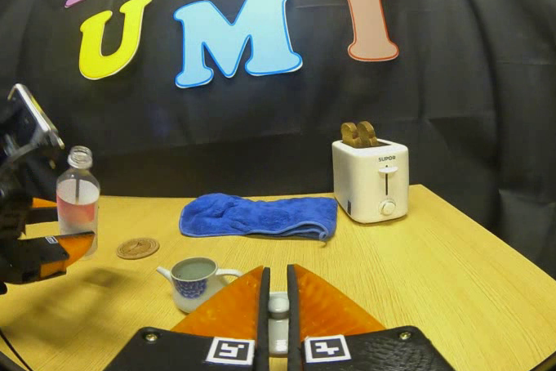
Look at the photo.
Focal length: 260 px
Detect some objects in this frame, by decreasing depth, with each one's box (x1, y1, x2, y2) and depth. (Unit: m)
- blue towel: [180, 193, 337, 241]; 0.546 m
- white toaster: [331, 138, 409, 223]; 0.448 m
- round wooden coaster: [116, 238, 159, 260]; 0.429 m
- white teapot: [157, 257, 242, 313]; 0.244 m

